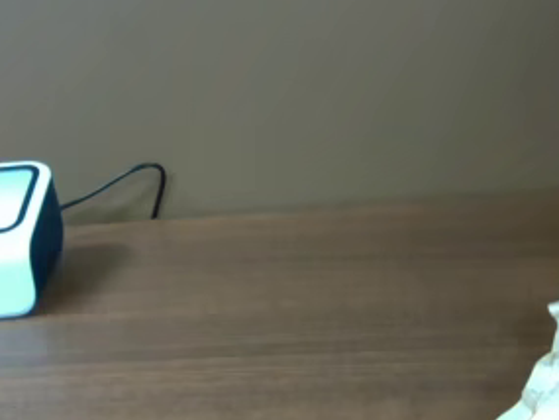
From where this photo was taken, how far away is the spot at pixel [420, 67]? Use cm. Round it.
About 59 cm from the camera.
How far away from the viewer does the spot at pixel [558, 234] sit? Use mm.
The spot at pixel [558, 234] sits about 541 mm away.
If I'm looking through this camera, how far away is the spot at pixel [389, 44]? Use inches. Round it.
About 23 in from the camera.
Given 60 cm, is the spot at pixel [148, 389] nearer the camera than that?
Yes.
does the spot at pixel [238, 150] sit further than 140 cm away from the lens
No.
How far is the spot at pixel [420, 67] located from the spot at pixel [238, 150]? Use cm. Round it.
Estimated: 19 cm.
